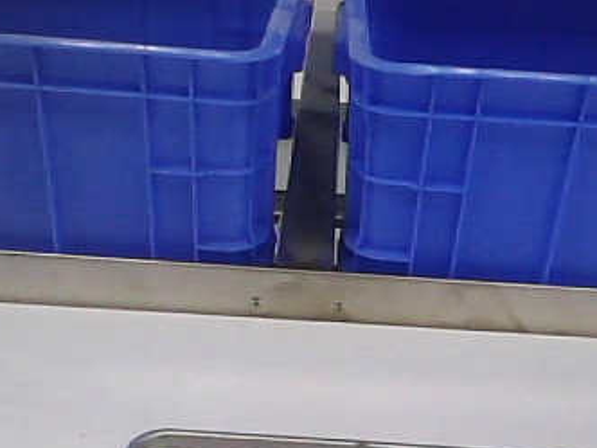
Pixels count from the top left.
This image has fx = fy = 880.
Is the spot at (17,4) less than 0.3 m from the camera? no
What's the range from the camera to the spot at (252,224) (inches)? approx. 21.4 in
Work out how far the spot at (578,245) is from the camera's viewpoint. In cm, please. approx. 52.9 cm
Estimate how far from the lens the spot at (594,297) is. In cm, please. approx. 53.1 cm
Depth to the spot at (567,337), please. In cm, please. approx. 54.0 cm
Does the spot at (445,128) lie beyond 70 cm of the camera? no
